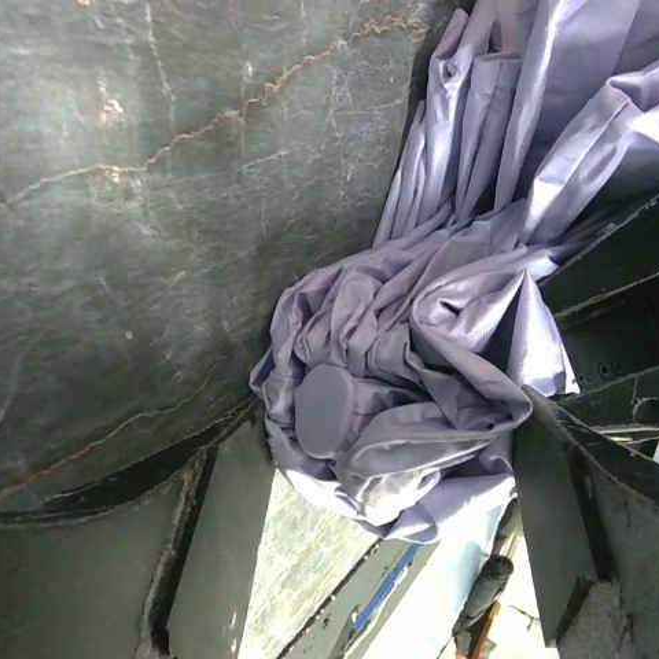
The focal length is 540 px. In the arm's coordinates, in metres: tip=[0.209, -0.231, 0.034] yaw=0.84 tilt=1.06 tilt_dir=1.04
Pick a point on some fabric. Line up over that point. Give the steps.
Fabric: pixel (401, 378)
Going straight down, the gripper lands at: (305, 365)
Offset right in the picture ≈ -0.006 m, ignoring height (the point only appears right of the landing spot because of the viewpoint)
Offset up in the picture ≈ 0.017 m, ignoring height (the point only appears below the landing spot because of the viewpoint)
Picture right, in the arm's axes = (cos(yaw), sin(yaw)) = (cos(0.84), sin(0.84)) = (0.667, 0.745)
Picture up, in the arm's axes = (-sin(yaw), cos(yaw)) = (-0.745, 0.667)
Move = offset right · picture right + offset up · picture up = -0.006 · (0.667, 0.745) + 0.017 · (-0.745, 0.667) = (-0.017, 0.007) m
Target = tip + move = (0.209, -0.231) + (-0.017, 0.007) = (0.192, -0.224) m
Length of the move = √((-0.017)² + 0.007²) = 0.018 m
Lined up before moving (within 0.02 m)? 0.018 < 0.02, so yes
